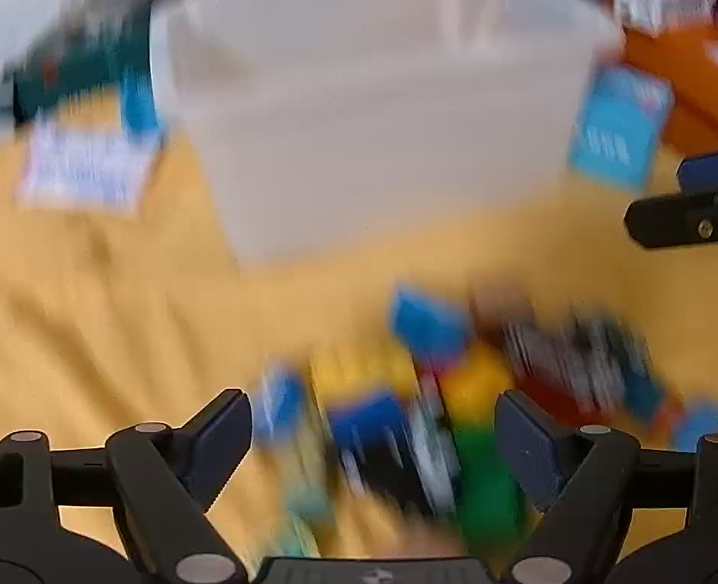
### Say the depth of point (57,458).
Around 0.087 m

### Say the depth of the yellow cloth near (65,311).
Around 0.334 m

### Say the depth of point (357,266).
Around 0.359 m

### Say the depth of the blue box near (620,126).
Around 0.385 m

